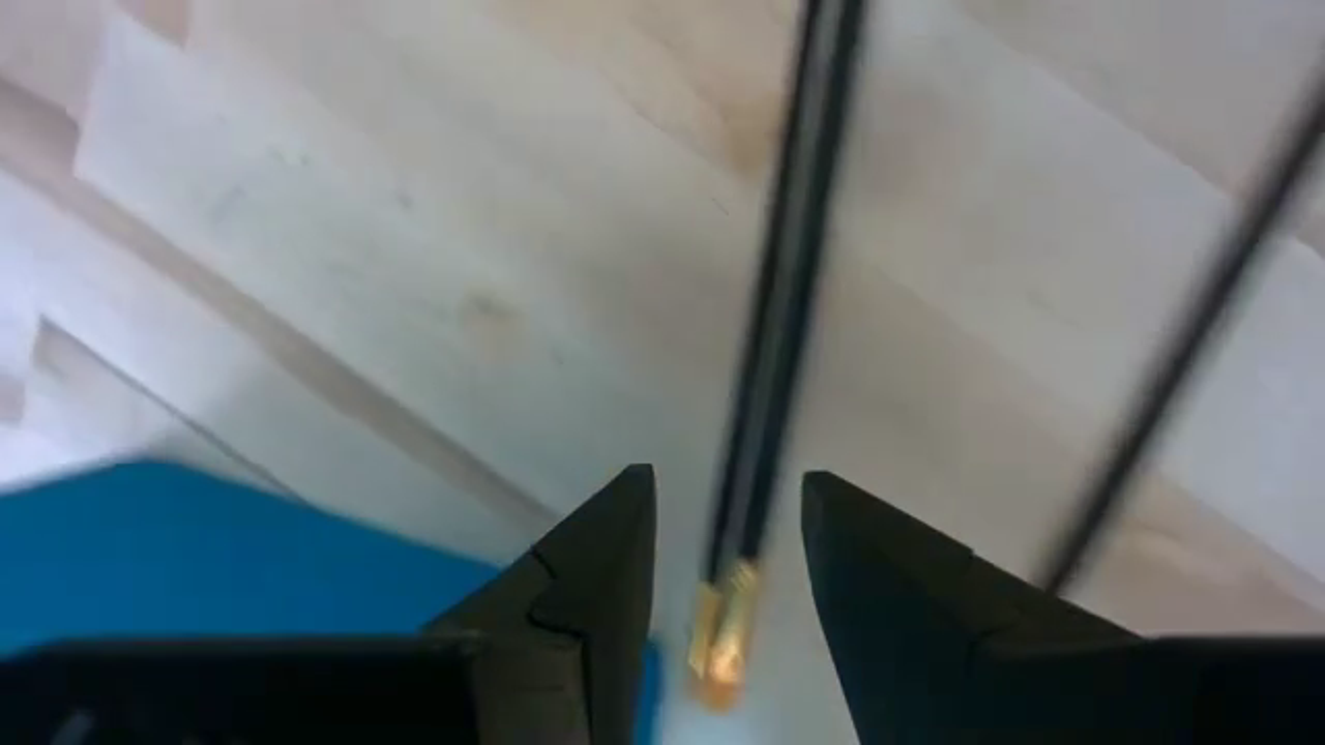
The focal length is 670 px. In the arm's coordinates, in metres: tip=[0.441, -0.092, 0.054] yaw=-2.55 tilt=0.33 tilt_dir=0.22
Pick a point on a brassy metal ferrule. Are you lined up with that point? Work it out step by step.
Brassy metal ferrule: at (717, 634)
Spot straight below the gripper: (766, 433)
Gap right in the picture ~ -0.011 m
Gap up in the picture ~ -0.053 m
Picture right, in the arm's axes = (cos(yaw), sin(yaw)) = (cos(-2.55), sin(-2.55)) = (-0.830, -0.558)
Picture up, in the arm's axes = (-sin(yaw), cos(yaw)) = (0.558, -0.830)
Move = gap right * picture right + gap up * picture up = -0.011 * (-0.830, -0.558) + (-0.053) * (0.558, -0.830) = (-0.020, 0.050) m
Target = tip + move = (0.441, -0.092) + (-0.020, 0.050) = (0.421, -0.042) m
Length of the move = sqrt((-0.020)**2 + 0.050**2) = 0.054 m
Lined up (within 0.02 m)? 0.054 >= 0.02, so no
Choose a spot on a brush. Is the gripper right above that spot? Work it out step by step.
Brush: at (777, 354)
Spot straight below the gripper: (766, 433)
Gap right in the picture ~ 0.002 m
Gap up in the picture ~ 0.017 m
Picture right, in the arm's axes = (cos(yaw), sin(yaw)) = (cos(-2.55), sin(-2.55)) = (-0.830, -0.558)
Picture up, in the arm's axes = (-sin(yaw), cos(yaw)) = (0.558, -0.830)
Move = gap right * picture right + gap up * picture up = 0.002 * (-0.830, -0.558) + 0.017 * (0.558, -0.830) = (0.008, -0.015) m
Target = tip + move = (0.441, -0.092) + (0.008, -0.015) = (0.449, -0.107) m
Length of the move = sqrt(0.008**2 + (-0.015)**2) = 0.017 m
Lined up (within 0.02 m)? 0.017 < 0.02, so yes
